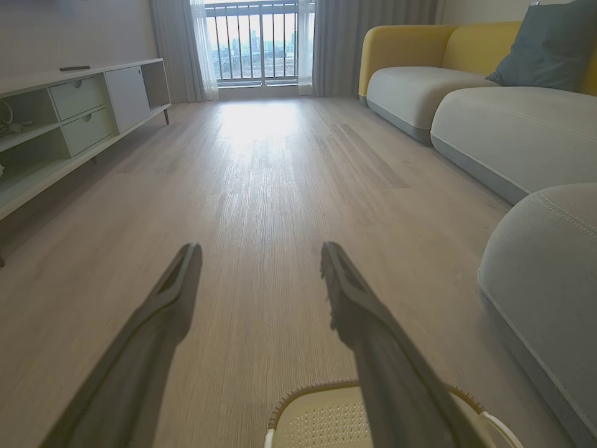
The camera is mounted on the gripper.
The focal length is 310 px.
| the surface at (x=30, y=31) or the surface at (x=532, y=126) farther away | The surface at (x=30, y=31) |
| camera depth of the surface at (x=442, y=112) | 1.56 m |
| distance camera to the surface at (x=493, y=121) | 1.22 m |
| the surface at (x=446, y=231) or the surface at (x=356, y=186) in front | The surface at (x=446, y=231) |
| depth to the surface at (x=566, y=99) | 1.17 m |
